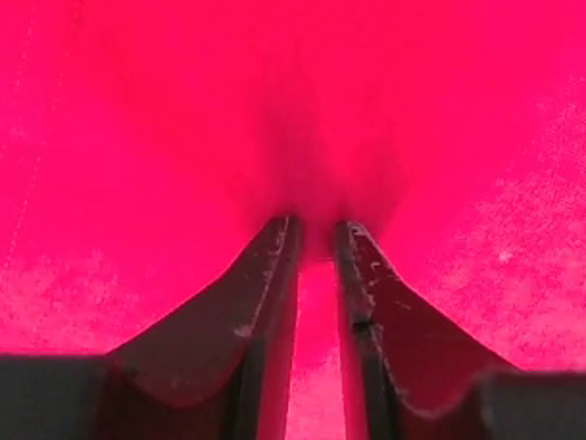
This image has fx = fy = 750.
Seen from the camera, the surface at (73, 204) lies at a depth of 14.5 cm.
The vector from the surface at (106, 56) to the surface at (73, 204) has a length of 3.2 cm.
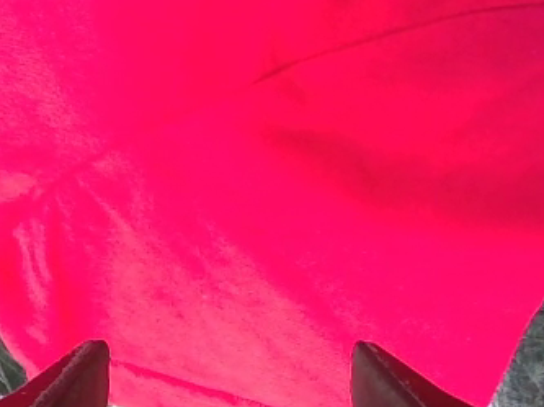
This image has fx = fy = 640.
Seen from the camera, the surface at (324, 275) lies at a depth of 20.2 cm.
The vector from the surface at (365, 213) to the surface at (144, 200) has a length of 6.9 cm.
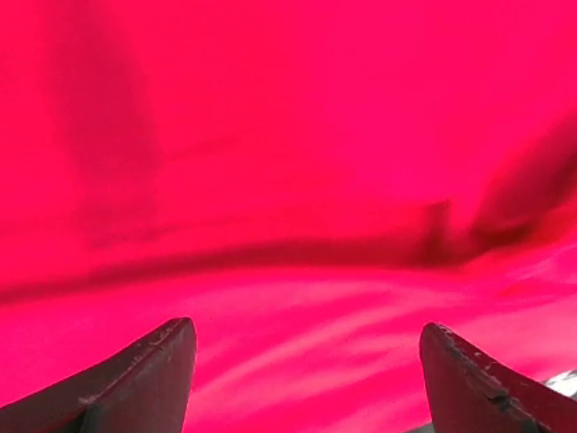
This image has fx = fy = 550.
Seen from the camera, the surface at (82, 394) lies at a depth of 8.9 cm.
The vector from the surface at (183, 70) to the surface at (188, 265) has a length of 6.1 cm.
